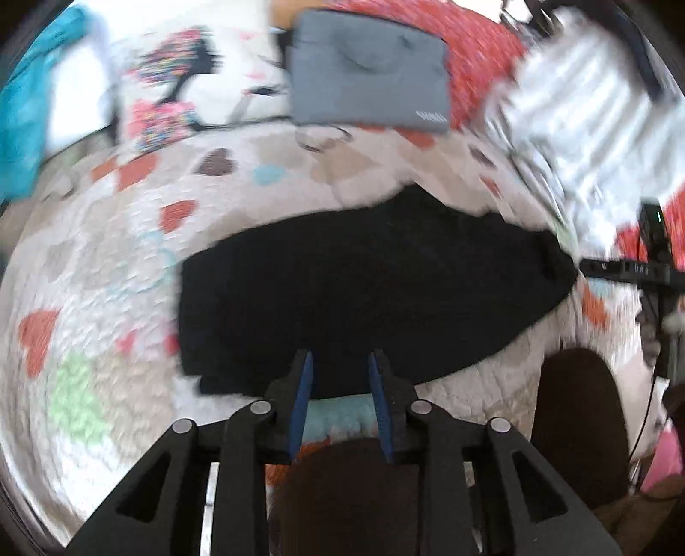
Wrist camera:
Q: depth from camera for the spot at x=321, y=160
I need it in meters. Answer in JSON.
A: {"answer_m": 0.382}
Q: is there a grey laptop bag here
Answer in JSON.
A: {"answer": true}
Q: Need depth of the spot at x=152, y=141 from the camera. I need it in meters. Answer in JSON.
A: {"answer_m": 0.334}
